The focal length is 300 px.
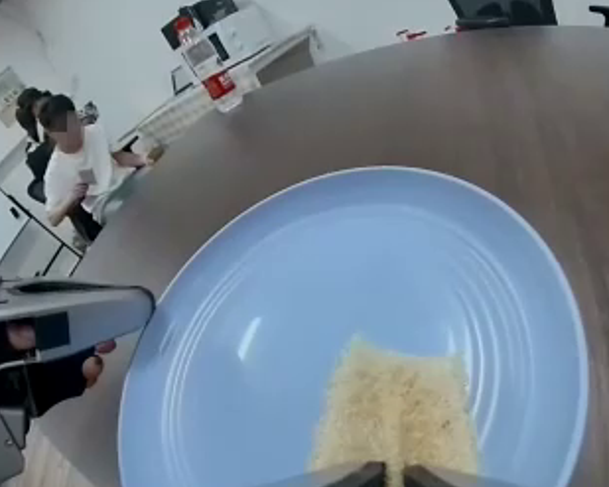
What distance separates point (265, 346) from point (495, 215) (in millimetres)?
152

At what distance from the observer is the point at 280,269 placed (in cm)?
21.9

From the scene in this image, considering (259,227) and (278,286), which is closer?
(278,286)

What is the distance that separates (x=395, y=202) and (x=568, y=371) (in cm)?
14.6

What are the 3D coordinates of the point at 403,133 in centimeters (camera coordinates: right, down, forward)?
(9.6, -11.8, 29.9)

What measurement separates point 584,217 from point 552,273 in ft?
0.302

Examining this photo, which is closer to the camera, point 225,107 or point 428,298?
point 428,298

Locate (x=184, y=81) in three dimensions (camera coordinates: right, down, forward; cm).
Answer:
(-100.0, -131.3, 240.2)

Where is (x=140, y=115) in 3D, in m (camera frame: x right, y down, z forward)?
(-1.875, -1.479, 3.355)

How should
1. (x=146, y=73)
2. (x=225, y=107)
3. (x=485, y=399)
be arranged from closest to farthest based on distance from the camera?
(x=485, y=399)
(x=225, y=107)
(x=146, y=73)

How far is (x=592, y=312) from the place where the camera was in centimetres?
10.0

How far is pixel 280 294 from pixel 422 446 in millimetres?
134

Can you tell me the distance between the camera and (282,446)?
130 mm

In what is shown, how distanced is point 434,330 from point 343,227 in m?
0.103

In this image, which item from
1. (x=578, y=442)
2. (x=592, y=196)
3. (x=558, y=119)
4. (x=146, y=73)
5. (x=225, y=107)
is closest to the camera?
(x=578, y=442)

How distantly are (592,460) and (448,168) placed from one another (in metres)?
0.222

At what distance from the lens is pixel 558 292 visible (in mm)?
87

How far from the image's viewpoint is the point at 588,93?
22.9 cm

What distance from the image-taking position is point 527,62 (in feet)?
1.089

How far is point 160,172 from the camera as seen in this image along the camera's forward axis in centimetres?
65.7

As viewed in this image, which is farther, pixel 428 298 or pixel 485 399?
pixel 428 298

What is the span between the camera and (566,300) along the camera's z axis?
0.082m

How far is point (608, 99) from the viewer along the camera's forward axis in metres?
0.211
